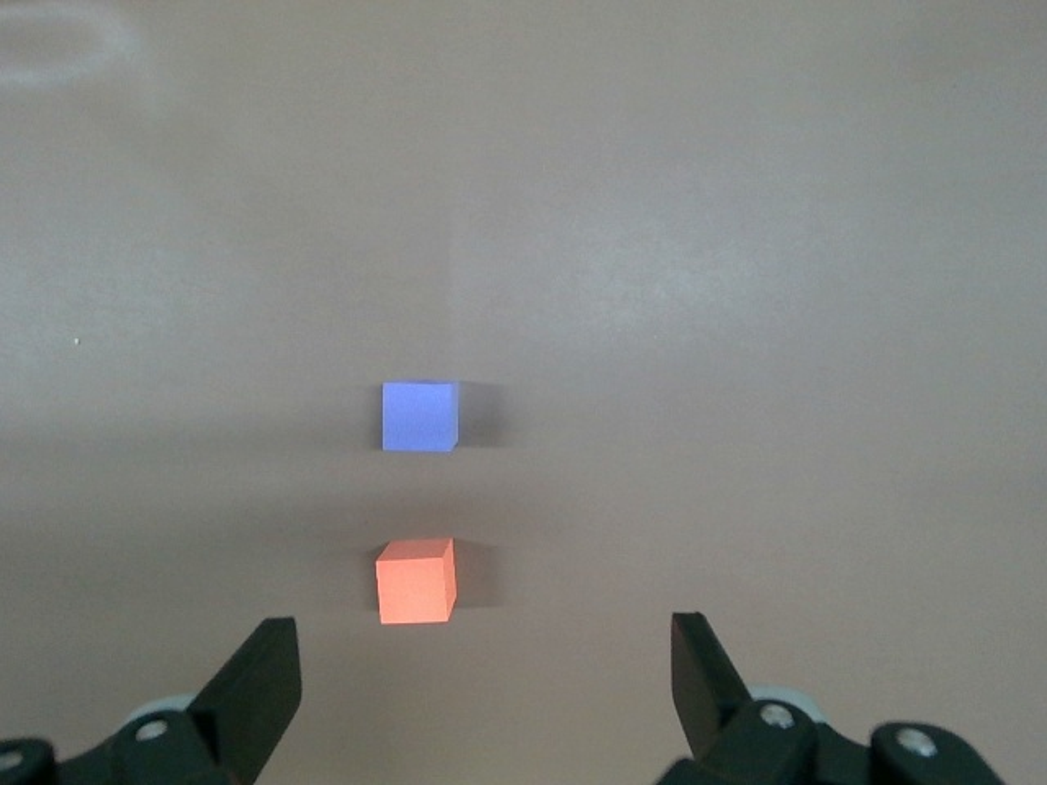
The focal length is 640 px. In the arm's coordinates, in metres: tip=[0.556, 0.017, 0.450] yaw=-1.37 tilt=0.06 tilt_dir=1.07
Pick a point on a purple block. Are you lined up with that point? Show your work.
Purple block: at (421, 416)
Where the gripper would land: (533, 420)
Error right in the image ≈ -0.095 m
Error up in the image ≈ 0.012 m
Image right, in the arm's axes = (cos(yaw), sin(yaw)) = (cos(-1.37), sin(-1.37)) = (0.199, -0.980)
Image up, in the arm's axes = (-sin(yaw), cos(yaw)) = (0.980, 0.199)
Move = error right · image right + error up · image up = -0.095 · (0.199, -0.980) + 0.012 · (0.980, 0.199) = (-0.007, 0.095) m
Goal = tip + move = (0.556, 0.017) + (-0.007, 0.095) = (0.549, 0.112) m
Distance to move = √((-0.007)² + 0.095²) = 0.095 m
Lined up (within 0.02 m)? 0.095 ≥ 0.02, so no
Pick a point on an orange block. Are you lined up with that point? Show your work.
Orange block: at (416, 581)
Where the gripper would land: (533, 420)
Error right in the image ≈ -0.107 m
Error up in the image ≈ -0.138 m
Image right, in the arm's axes = (cos(yaw), sin(yaw)) = (cos(-1.37), sin(-1.37)) = (0.199, -0.980)
Image up, in the arm's axes = (-sin(yaw), cos(yaw)) = (0.980, 0.199)
Move = error right · image right + error up · image up = -0.107 · (0.199, -0.980) + (-0.138) · (0.980, 0.199) = (-0.157, 0.077) m
Goal = tip + move = (0.556, 0.017) + (-0.157, 0.077) = (0.399, 0.094) m
Distance to move = √((-0.157)² + 0.077²) = 0.175 m
Lined up (within 0.02 m)? 0.175 ≥ 0.02, so no
